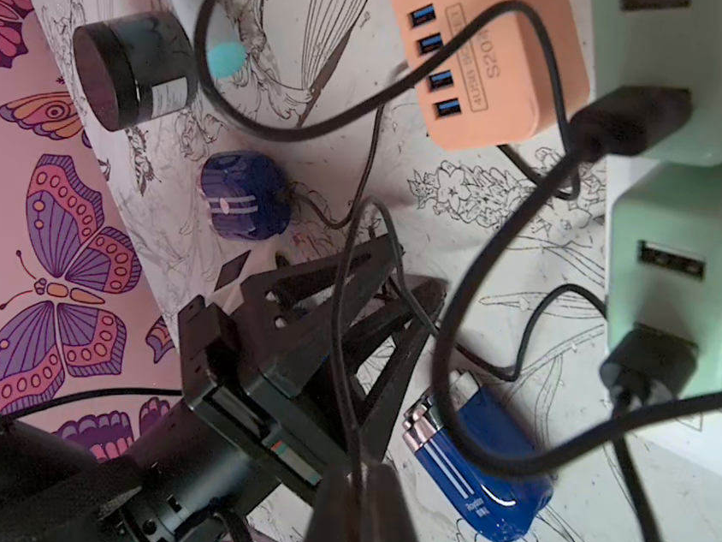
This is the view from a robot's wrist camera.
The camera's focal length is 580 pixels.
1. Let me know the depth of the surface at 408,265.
30.2 cm
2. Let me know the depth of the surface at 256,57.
33.1 cm
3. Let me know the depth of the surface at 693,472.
22.6 cm
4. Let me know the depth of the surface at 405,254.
30.0 cm
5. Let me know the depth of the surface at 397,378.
26.9 cm
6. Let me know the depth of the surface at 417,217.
28.3 cm
